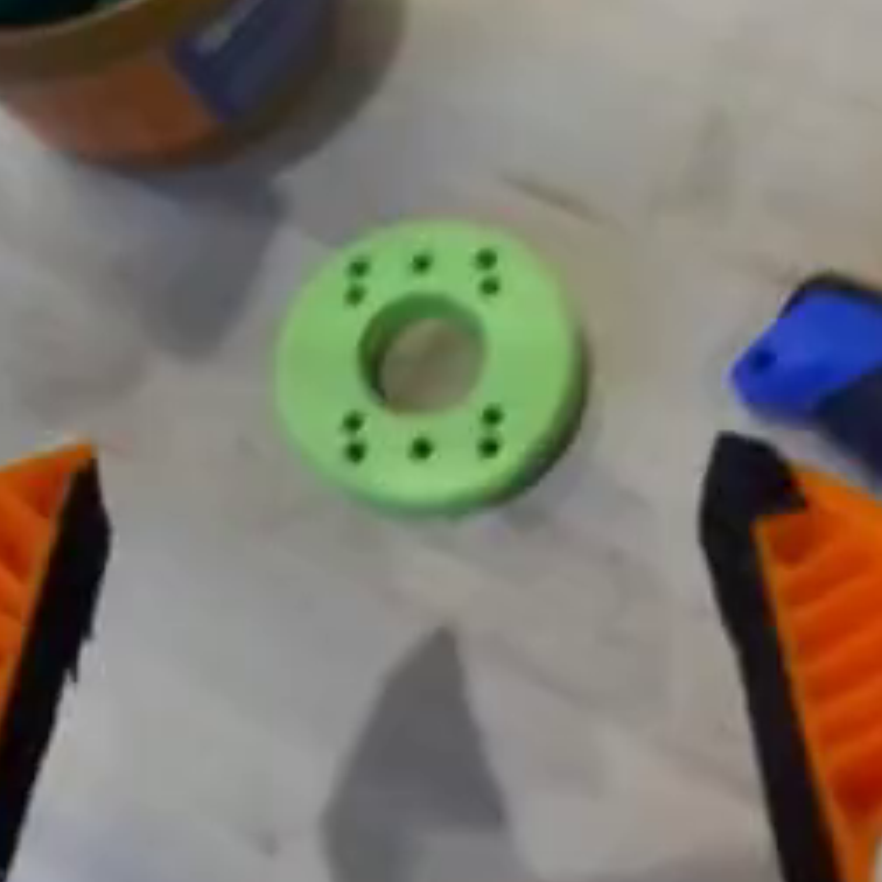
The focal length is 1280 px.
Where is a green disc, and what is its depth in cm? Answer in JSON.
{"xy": [446, 460], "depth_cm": 35.5}
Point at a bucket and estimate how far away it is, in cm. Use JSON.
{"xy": [141, 82], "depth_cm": 35.4}
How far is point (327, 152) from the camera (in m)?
0.414
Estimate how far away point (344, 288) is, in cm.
37.7
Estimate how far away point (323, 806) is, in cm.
35.5
